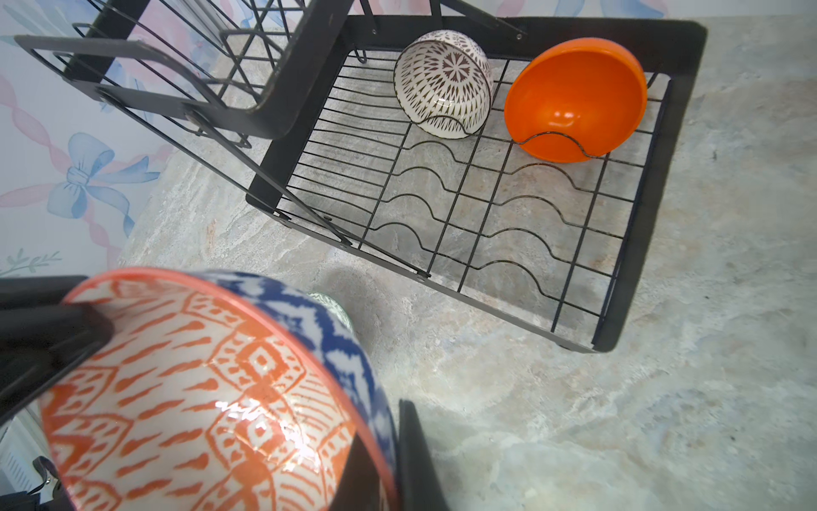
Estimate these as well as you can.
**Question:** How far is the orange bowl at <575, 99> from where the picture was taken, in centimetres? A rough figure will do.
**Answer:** Approx. 28 centimetres

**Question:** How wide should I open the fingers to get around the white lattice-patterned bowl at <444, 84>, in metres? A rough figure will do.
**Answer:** Approx. 0.11 metres

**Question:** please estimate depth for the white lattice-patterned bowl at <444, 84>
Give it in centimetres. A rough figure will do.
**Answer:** Approx. 34 centimetres

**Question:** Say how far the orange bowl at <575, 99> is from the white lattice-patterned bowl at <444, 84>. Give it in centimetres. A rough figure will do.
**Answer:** Approx. 14 centimetres

